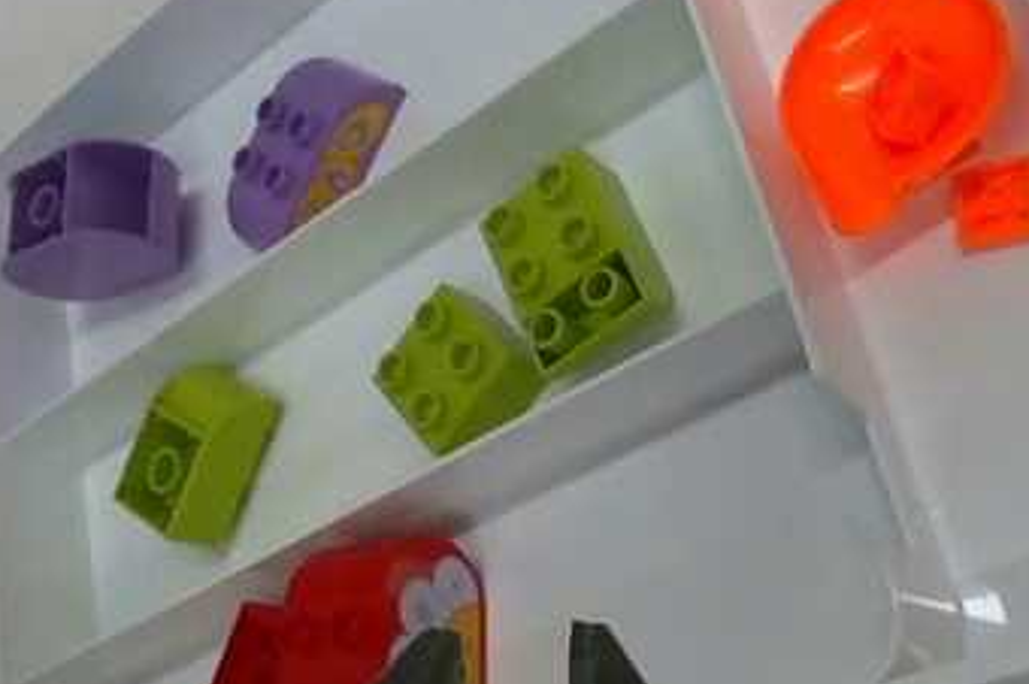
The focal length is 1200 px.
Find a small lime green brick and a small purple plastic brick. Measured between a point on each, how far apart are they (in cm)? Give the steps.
Small lime green brick: pixel (192, 467), depth ≈ 33.1 cm
Small purple plastic brick: pixel (98, 210), depth ≈ 35.8 cm
Difference in the image plane ≈ 8.6 cm
Depth difference = 35.8 − 33.1 = 2.7 cm
Distance = √(difference in the image plane² + depth difference²) = √(8.6² + 2.7²) = 9.0 cm
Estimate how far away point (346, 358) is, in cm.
33.7
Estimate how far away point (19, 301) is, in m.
0.407
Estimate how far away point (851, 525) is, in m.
0.245
